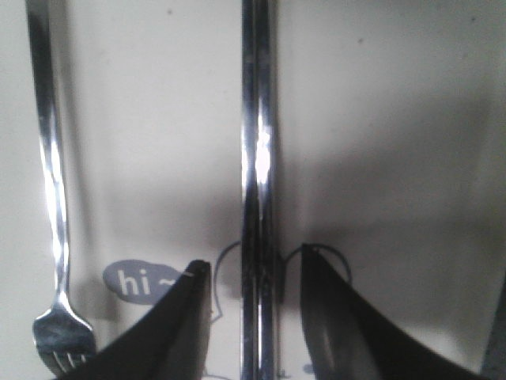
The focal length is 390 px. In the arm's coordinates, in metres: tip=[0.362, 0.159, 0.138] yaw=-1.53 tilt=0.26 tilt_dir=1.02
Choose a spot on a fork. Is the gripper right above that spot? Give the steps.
Fork: at (64, 338)
Spot straight below the gripper: (269, 267)
Error right in the picture ≈ -0.069 m
Error up in the picture ≈ -0.024 m
Picture right, in the arm's axes = (cos(yaw), sin(yaw)) = (cos(-1.53), sin(-1.53)) = (0.041, -0.999)
Picture up, in the arm's axes = (-sin(yaw), cos(yaw)) = (0.999, 0.041)
Move = error right · picture right + error up · picture up = -0.069 · (0.041, -0.999) + (-0.024) · (0.999, 0.041) = (-0.027, 0.068) m
Target = tip + move = (0.362, 0.159) + (-0.027, 0.068) = (0.335, 0.227) m
Length of the move = √((-0.027)² + 0.068²) = 0.073 m
Lined up (within 0.02 m)? 0.073 ≥ 0.02, so no
